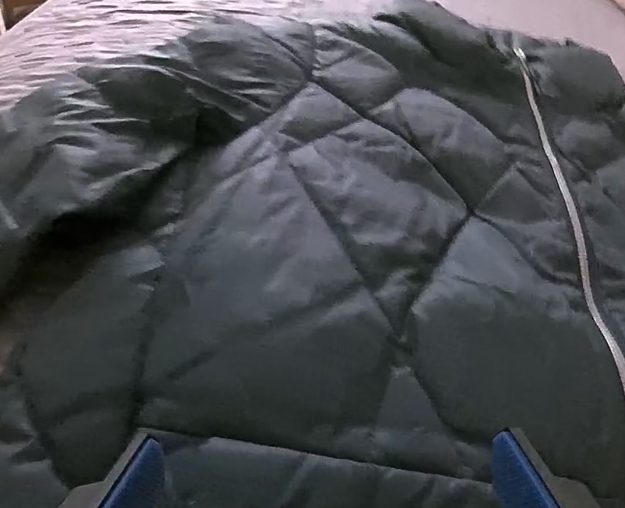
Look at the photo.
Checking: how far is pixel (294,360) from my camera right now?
approx. 16.2 cm
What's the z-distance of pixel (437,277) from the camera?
approx. 19.7 cm
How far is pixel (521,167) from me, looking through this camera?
approx. 27.5 cm
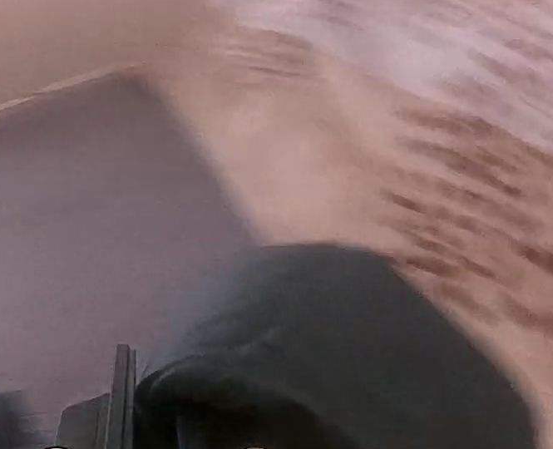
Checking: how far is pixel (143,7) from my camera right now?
approx. 172.3 cm
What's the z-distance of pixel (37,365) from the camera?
approx. 52.6 cm
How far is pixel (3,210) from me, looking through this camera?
approx. 95.8 cm
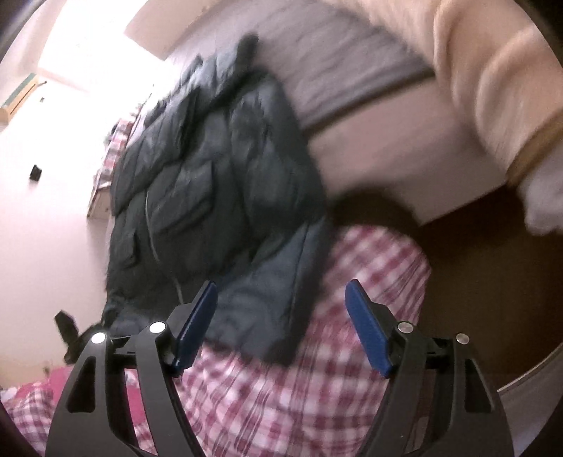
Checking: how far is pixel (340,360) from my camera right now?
approx. 13.0 cm
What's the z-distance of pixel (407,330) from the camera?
approx. 6.7 cm
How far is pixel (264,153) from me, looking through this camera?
approx. 20.1 cm
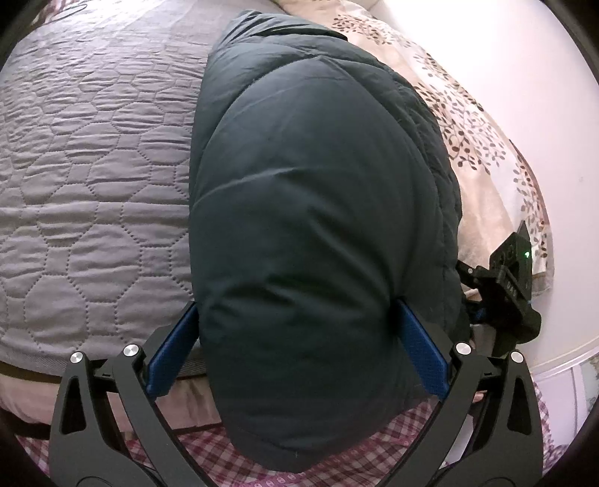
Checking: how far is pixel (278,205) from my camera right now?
approx. 7.8 cm
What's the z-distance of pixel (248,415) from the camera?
approx. 7.4 cm
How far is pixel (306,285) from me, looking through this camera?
approx. 7.7 cm
